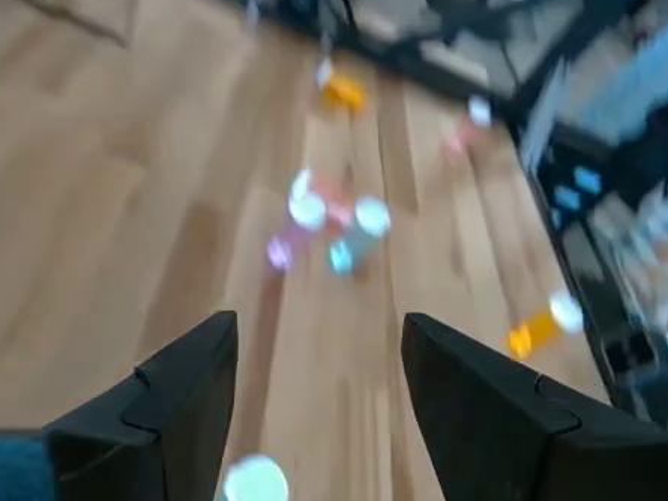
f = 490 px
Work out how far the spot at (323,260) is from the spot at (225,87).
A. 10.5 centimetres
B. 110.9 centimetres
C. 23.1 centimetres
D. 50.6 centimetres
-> C
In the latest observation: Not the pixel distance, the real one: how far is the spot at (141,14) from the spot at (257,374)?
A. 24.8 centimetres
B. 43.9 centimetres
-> B
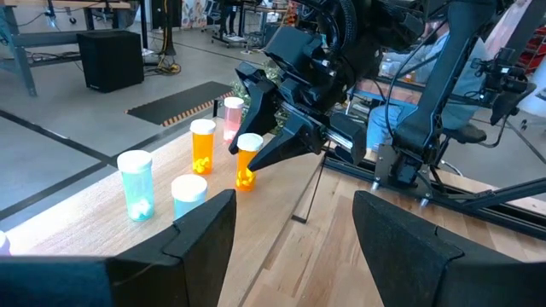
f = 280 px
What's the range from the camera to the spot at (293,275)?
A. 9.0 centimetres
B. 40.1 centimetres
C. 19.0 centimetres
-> B
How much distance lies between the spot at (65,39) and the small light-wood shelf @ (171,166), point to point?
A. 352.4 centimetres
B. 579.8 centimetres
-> A
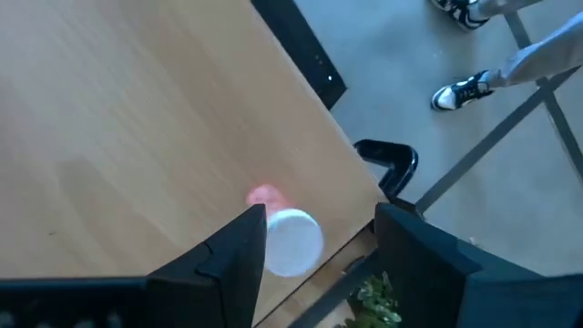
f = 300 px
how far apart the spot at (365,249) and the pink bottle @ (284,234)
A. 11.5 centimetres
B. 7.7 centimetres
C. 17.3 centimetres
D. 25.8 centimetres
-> A
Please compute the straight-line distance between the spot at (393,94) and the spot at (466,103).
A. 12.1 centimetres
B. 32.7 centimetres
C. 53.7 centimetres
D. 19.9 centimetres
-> B
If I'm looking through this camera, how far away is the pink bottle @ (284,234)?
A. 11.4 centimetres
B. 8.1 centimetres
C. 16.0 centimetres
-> A
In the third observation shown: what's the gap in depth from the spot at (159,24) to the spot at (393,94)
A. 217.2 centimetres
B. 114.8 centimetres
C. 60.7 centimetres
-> B
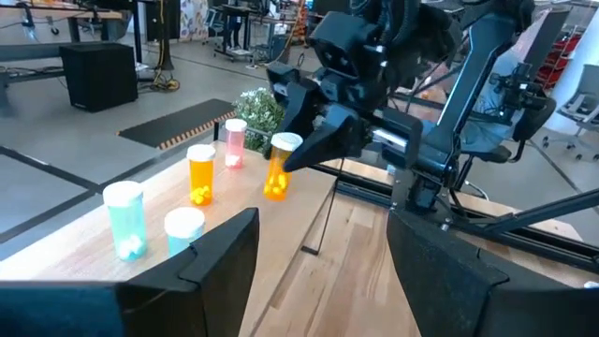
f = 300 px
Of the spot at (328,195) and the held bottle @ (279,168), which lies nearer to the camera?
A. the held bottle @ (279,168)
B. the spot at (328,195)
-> A
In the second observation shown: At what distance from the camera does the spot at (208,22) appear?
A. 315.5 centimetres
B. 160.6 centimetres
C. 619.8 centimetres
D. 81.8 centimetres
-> C
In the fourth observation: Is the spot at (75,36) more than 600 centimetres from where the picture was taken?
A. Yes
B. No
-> B
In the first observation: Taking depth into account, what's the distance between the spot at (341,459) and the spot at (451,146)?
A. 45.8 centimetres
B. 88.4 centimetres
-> A
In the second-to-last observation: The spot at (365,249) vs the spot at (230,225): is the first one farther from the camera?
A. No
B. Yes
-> B
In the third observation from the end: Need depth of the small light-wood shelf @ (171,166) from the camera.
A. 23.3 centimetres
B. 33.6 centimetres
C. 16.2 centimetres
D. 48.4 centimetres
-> B
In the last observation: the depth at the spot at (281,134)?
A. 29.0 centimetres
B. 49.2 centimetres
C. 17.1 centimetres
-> A
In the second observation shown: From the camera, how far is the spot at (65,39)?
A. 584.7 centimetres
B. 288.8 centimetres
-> B
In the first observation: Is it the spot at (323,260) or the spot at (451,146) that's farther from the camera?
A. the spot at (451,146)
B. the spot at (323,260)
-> A
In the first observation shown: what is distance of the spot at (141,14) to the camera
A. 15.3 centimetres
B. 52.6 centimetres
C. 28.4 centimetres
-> B
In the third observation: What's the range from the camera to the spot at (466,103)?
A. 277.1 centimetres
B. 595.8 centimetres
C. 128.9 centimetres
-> C
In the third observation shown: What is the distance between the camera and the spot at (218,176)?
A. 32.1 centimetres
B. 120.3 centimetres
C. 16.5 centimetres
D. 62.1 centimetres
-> C
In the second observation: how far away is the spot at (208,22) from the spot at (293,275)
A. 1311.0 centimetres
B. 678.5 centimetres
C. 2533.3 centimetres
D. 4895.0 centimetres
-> B
